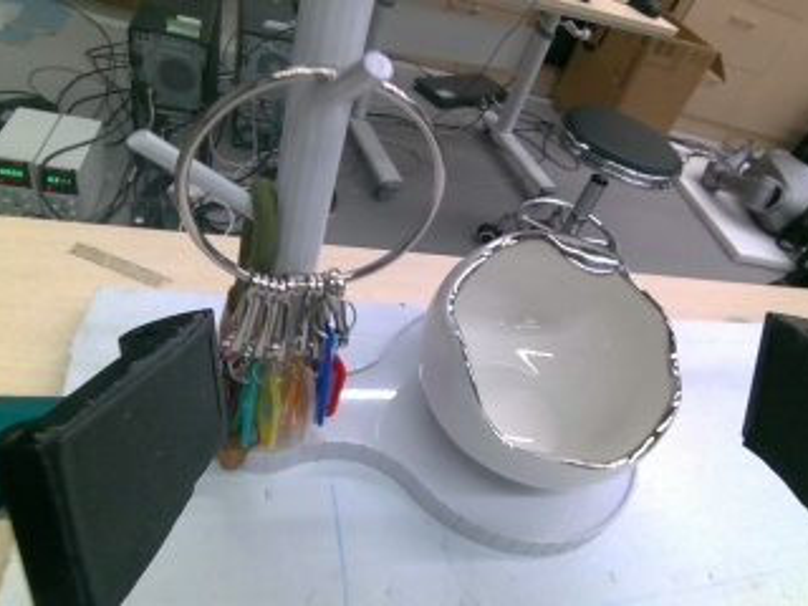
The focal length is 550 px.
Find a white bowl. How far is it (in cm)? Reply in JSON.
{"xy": [549, 369], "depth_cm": 33.2}
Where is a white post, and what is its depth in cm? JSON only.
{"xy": [319, 34], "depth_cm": 15.2}
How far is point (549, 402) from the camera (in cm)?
32.6
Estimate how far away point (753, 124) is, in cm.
297.1
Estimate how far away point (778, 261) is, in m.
2.089
